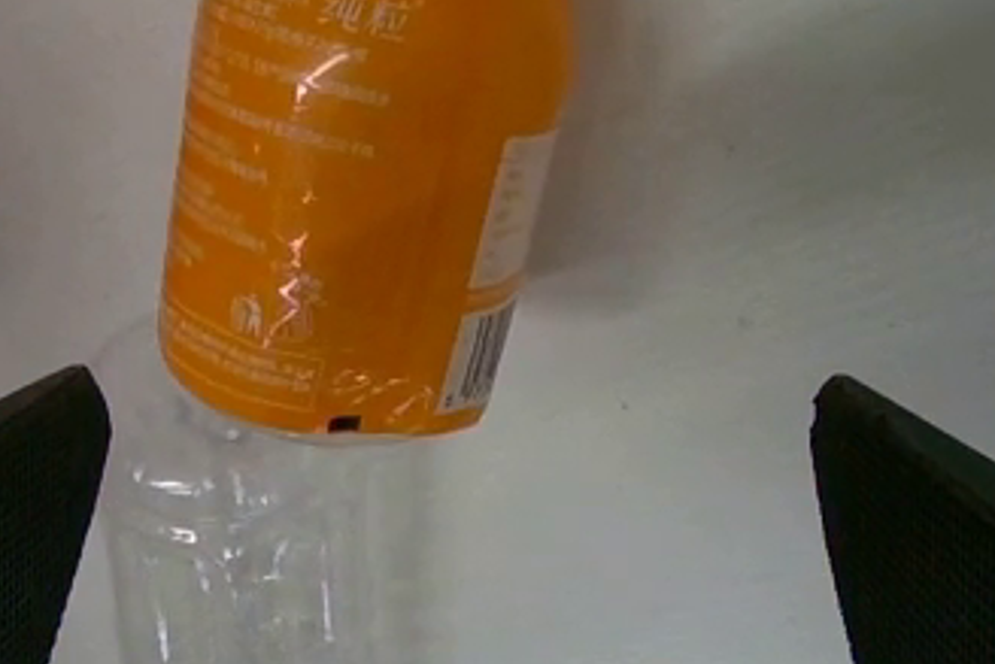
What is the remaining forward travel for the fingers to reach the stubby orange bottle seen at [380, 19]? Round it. 2 in
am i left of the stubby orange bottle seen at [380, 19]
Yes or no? no
